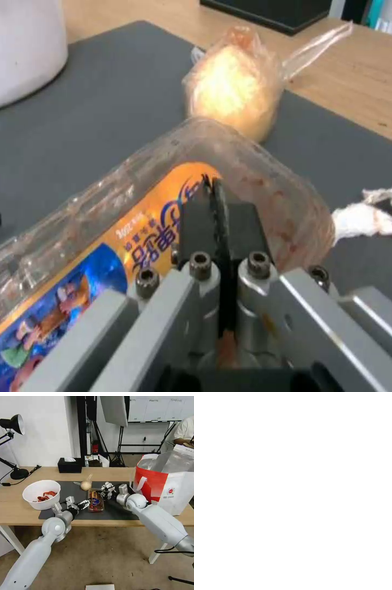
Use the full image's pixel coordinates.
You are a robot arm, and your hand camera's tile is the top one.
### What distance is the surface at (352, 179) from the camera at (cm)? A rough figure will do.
The surface at (352, 179) sits about 21 cm away.

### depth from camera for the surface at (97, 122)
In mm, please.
Its depth is about 269 mm.

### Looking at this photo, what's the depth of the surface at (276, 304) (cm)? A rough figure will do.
I'd estimate 8 cm.

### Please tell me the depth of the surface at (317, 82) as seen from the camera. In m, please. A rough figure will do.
Estimated at 0.31 m.

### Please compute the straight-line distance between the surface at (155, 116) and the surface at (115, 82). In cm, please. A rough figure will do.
About 8 cm apart.

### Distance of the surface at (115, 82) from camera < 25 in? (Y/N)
Y

